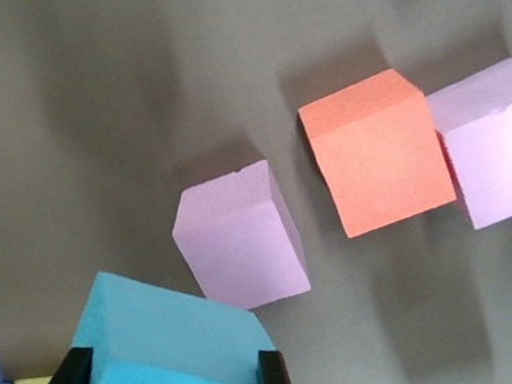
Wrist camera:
In reality, the orange block is 6 cm wide.
The overall length of the orange block works out to 8 cm.
In camera coordinates, the orange block has a depth of 26 cm.
